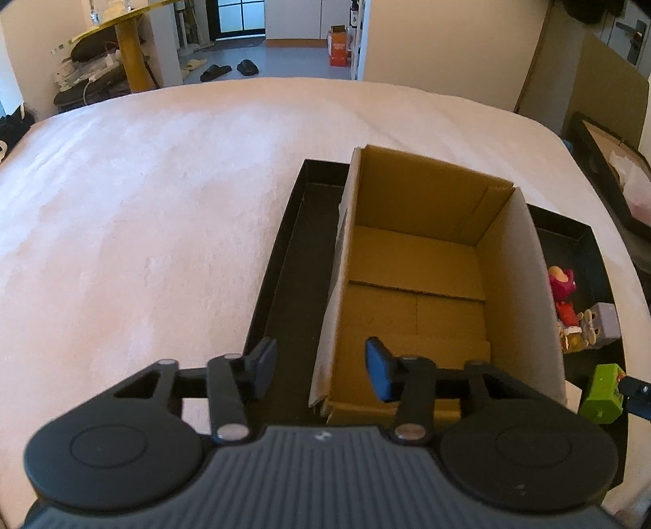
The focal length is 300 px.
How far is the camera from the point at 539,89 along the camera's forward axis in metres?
1.074

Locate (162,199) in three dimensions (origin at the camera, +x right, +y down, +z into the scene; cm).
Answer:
(-21.0, -9.6, 35.3)

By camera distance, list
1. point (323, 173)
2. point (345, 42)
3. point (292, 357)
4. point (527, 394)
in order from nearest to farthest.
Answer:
point (527, 394), point (292, 357), point (323, 173), point (345, 42)

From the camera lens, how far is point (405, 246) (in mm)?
295

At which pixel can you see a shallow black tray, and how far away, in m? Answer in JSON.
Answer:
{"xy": [285, 261], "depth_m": 0.295}

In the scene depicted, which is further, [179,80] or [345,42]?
[345,42]

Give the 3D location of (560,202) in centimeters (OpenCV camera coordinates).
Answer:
(40.4, -11.7, 38.8)

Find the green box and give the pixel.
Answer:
[602,393]

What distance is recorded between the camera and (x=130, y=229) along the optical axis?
0.323 meters

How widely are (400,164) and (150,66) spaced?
1.726 metres

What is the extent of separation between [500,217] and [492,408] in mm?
244

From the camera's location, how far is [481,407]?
66 millimetres

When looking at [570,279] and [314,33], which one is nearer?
[570,279]

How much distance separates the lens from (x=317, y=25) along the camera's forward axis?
1.950 m

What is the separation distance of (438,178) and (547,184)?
0.352m

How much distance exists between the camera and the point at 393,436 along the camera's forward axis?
59 mm

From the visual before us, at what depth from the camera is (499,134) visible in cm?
49.3

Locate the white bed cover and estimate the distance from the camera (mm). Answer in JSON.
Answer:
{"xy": [143, 224], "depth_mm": 328}

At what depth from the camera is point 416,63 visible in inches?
48.82

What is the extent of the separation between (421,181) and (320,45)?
103.92 inches
